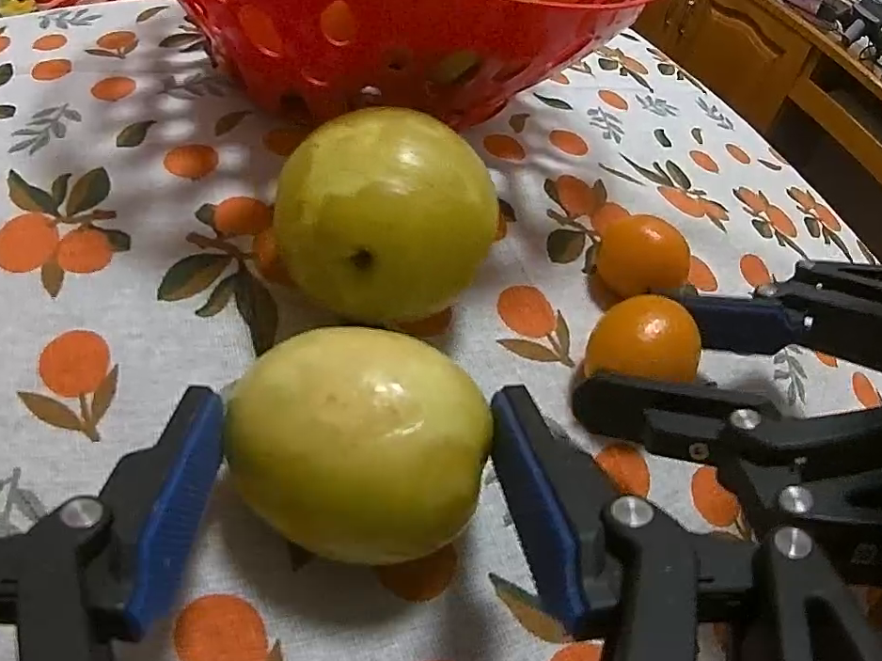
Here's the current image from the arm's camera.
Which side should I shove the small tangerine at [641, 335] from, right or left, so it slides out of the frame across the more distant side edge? right
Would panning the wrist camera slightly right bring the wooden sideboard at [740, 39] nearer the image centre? yes
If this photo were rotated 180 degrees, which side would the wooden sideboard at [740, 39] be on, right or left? left
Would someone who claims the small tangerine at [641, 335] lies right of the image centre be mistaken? no
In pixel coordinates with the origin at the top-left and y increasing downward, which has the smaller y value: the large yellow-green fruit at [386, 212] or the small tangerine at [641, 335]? the large yellow-green fruit
